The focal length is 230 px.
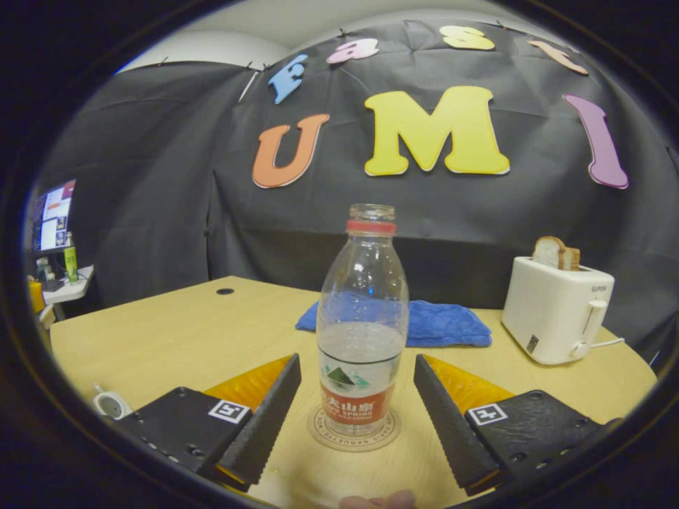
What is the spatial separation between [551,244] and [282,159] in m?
0.80

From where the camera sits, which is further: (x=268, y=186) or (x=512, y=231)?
(x=268, y=186)

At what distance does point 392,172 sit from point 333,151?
204 millimetres

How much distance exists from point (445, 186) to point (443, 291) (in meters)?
0.30

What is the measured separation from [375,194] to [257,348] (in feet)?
1.62

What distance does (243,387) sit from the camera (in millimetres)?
89

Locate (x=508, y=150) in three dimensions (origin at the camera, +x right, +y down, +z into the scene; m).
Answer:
(0.394, -0.303, 0.397)

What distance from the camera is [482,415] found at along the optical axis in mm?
52

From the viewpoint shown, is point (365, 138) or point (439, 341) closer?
point (439, 341)

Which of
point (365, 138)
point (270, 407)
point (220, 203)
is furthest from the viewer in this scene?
point (220, 203)

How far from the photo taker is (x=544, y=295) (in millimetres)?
240

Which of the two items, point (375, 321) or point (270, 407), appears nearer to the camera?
point (270, 407)

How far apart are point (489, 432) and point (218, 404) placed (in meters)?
0.10

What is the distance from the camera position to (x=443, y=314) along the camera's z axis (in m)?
0.39

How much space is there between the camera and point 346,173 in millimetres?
621

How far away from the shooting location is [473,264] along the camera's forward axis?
0.49 m

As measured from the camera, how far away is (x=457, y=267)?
0.51 meters

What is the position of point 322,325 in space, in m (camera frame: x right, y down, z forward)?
(-0.011, 0.049, 0.138)

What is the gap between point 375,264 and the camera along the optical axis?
0.431 ft

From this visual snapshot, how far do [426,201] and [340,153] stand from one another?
0.968 feet

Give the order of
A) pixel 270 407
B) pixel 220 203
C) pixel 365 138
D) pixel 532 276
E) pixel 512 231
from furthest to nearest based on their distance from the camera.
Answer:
pixel 220 203 → pixel 365 138 → pixel 512 231 → pixel 532 276 → pixel 270 407

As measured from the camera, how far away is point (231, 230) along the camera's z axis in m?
0.84

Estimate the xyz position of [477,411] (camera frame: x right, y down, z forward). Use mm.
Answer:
(51, 65, 56)
